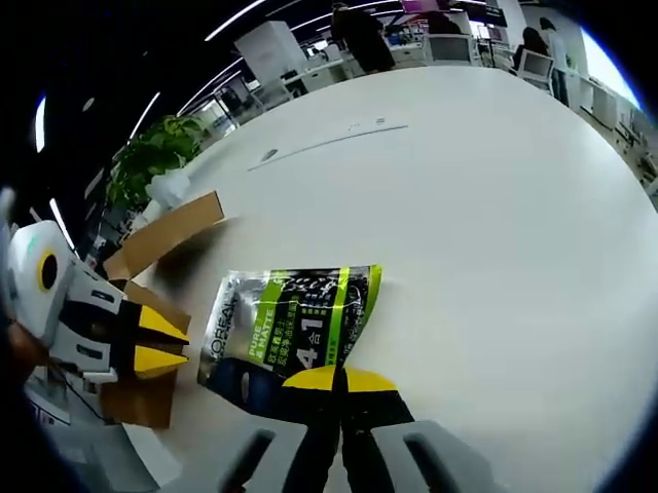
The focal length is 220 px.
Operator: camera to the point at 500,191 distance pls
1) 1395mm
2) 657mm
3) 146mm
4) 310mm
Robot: 3)
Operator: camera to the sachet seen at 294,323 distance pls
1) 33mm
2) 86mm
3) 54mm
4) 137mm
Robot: 4)
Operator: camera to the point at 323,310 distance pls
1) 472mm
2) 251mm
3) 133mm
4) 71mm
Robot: 3)
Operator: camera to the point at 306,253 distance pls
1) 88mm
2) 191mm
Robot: 2)
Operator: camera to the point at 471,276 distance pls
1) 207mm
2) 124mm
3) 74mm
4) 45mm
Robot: 2)
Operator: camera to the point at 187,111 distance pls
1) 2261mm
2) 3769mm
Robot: 2)
